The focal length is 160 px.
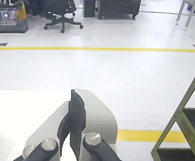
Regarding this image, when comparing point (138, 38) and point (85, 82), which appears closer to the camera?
point (85, 82)

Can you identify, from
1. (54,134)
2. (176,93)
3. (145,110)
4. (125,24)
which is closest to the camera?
(54,134)

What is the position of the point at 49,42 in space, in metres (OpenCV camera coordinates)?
(-0.732, -0.554, 2.371)

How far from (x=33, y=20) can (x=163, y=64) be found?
256.9cm

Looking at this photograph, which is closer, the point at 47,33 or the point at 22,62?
the point at 22,62

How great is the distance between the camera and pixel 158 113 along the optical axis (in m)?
1.36

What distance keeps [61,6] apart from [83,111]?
8.926 ft

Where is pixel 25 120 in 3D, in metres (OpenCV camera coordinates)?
(-0.211, 0.113, 0.427)

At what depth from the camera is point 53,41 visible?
241.7 cm

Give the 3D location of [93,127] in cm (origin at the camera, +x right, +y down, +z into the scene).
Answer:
(-0.4, 3.1, 10.3)

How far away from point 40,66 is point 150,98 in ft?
4.04

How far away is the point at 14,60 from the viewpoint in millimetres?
1917

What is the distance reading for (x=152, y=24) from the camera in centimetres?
321.0

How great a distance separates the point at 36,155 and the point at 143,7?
4559 mm

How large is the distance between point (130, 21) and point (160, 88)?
2033 millimetres

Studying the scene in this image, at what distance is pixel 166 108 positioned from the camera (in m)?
1.41

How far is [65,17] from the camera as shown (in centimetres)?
278.8

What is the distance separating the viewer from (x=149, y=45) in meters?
2.45

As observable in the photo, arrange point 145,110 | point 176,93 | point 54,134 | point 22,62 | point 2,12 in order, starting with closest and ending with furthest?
point 54,134, point 145,110, point 176,93, point 22,62, point 2,12

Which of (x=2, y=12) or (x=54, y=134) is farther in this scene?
(x=2, y=12)

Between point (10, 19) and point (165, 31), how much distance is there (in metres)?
2.60

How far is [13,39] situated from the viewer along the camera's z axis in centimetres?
242.6

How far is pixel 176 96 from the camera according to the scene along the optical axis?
156.3 cm
